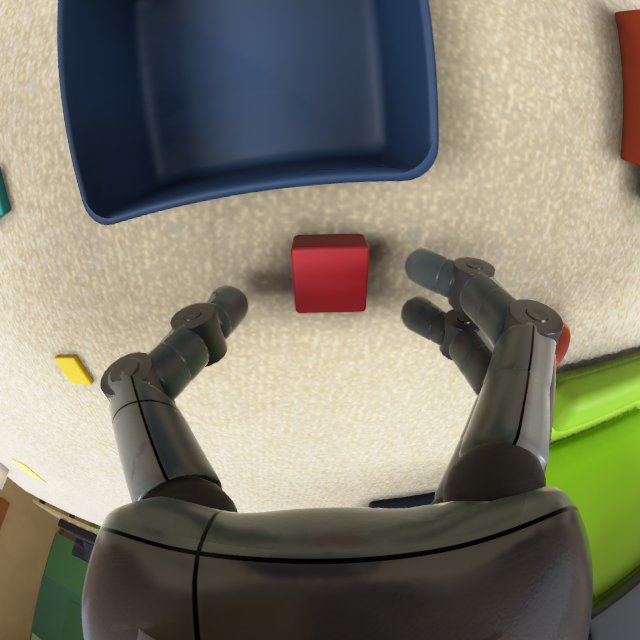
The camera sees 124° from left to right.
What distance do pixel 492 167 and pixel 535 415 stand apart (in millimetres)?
115

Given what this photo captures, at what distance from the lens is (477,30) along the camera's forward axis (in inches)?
2.69

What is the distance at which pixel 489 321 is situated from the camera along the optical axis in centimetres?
7.8

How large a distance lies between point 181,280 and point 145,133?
76mm

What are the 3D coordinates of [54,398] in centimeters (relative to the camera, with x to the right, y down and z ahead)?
(-27.8, 8.2, 21.3)

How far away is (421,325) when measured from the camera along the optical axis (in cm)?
11.8

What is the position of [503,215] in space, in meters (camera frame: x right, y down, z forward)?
(0.090, -0.051, 0.120)

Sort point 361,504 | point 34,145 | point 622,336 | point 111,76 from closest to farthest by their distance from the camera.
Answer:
point 111,76, point 34,145, point 622,336, point 361,504

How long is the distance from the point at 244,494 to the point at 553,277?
37.1 centimetres

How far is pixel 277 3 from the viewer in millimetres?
65

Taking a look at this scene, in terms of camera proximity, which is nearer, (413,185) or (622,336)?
(413,185)

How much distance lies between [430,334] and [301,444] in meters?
0.161

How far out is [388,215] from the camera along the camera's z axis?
12.3 centimetres

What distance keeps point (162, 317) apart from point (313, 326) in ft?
0.288

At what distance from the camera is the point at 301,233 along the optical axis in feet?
0.421

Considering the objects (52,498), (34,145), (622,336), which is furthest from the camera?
(52,498)

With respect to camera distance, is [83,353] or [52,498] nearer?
[83,353]

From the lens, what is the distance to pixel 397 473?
26.9 centimetres

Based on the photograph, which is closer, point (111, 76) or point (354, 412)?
point (111, 76)

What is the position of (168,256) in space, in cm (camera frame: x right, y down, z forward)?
(-7.6, -3.2, 13.3)

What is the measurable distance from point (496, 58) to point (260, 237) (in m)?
0.139

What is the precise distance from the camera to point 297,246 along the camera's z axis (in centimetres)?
11.5

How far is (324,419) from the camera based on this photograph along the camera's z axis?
8.19 inches
